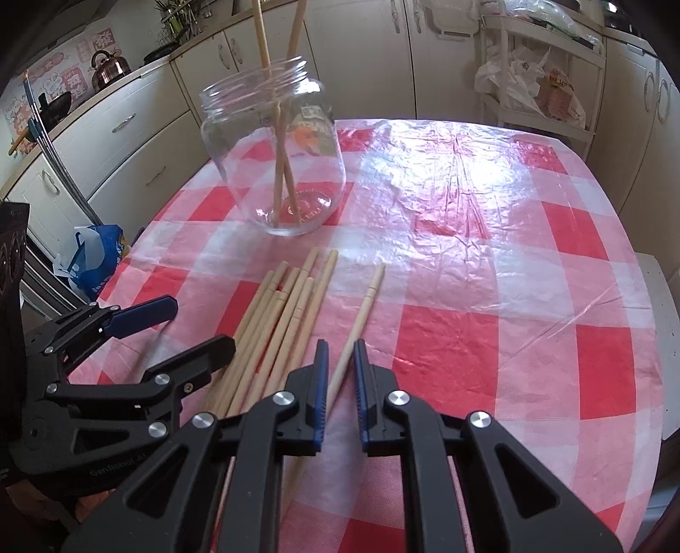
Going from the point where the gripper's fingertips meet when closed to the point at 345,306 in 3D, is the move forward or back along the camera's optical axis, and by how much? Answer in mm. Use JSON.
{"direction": "forward", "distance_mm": 19}

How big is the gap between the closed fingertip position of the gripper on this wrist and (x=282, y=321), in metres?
0.042

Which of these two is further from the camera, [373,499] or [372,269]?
[372,269]

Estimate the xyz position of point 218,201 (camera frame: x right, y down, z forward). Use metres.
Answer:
(-0.129, -0.086, 0.240)

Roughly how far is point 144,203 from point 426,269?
4.309 feet

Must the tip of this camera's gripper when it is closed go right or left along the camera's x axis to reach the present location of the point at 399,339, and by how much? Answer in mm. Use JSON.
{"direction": "right", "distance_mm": 28}

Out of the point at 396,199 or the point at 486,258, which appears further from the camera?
the point at 396,199

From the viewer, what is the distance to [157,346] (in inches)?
5.97

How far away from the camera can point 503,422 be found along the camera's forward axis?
94 millimetres

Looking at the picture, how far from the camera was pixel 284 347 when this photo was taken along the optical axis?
0.138 m

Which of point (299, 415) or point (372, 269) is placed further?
point (372, 269)

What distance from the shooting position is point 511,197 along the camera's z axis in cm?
17.4

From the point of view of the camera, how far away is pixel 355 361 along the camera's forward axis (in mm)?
107

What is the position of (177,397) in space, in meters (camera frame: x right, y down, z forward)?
(-0.068, 0.046, 0.085)

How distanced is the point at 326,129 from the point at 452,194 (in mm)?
110

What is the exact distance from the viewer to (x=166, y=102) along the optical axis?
0.839 m

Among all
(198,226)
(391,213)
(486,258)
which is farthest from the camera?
(198,226)

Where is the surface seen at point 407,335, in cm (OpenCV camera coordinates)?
(3.4, 2.6, 13.1)

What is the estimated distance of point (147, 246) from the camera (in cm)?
22.5

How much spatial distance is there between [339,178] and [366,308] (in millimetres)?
100

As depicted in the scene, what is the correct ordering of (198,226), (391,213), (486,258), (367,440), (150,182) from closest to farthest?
(367,440) → (486,258) → (391,213) → (198,226) → (150,182)

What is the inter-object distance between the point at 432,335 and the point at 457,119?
1002mm

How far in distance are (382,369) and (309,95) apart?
145mm

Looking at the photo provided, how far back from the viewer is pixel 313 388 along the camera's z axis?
87 mm

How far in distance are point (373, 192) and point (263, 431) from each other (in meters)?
0.187

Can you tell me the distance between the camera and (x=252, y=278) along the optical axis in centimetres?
17.3

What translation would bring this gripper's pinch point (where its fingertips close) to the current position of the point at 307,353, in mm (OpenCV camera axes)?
(-20, 0, 7)
